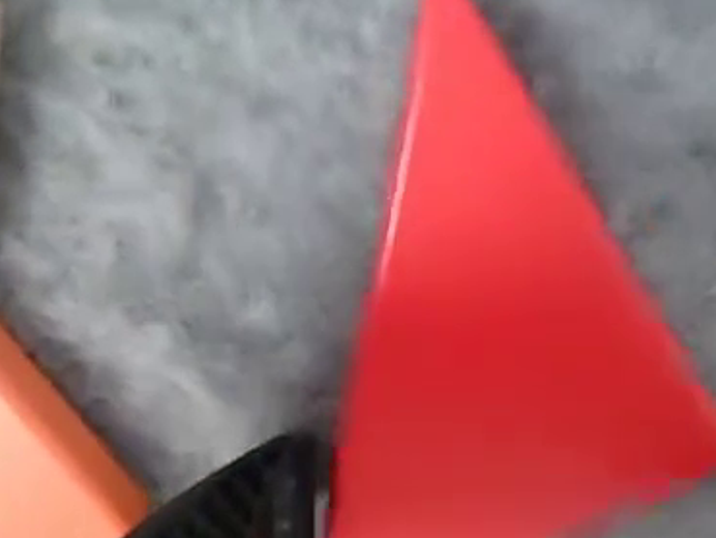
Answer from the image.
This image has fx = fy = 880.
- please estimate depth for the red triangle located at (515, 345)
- roughly 0.104 metres
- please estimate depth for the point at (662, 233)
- roughly 0.108 metres
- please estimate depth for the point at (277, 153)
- roughly 0.105 metres
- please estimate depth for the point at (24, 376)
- roughly 0.111 metres
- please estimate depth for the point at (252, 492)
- roughly 0.105 metres
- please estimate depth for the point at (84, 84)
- roughly 0.102 metres
